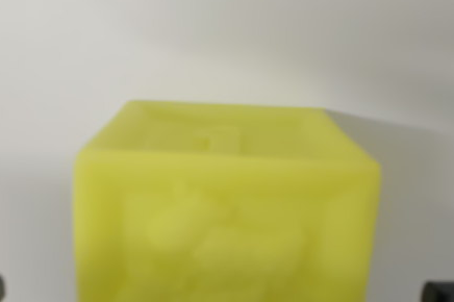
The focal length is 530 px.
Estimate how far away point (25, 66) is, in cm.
13.6
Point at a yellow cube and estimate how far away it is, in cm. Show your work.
Location: (224, 217)
Opposite edges: (76, 252), (370, 252)
Apparent size = 370 - 76 = 294 px
Real size ≈ 5.4 cm
Depth = focal length · real size / apparent size = 530 · 5.4 / 294 = 9.7 cm
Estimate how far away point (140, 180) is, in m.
0.092
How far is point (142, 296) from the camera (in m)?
0.098
